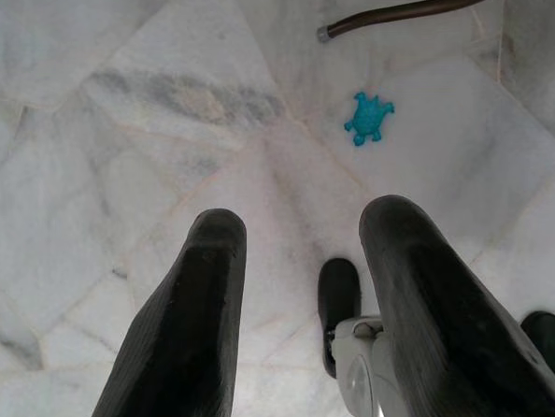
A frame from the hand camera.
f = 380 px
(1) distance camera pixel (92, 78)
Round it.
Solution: 73 centimetres
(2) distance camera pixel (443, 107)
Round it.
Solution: 65 centimetres
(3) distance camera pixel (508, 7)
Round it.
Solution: 65 centimetres
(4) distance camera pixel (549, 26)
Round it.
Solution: 65 centimetres
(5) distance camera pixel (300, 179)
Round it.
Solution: 67 centimetres
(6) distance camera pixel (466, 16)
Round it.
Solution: 66 centimetres
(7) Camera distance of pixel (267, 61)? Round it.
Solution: 69 centimetres
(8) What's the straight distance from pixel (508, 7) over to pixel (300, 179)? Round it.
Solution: 46 centimetres
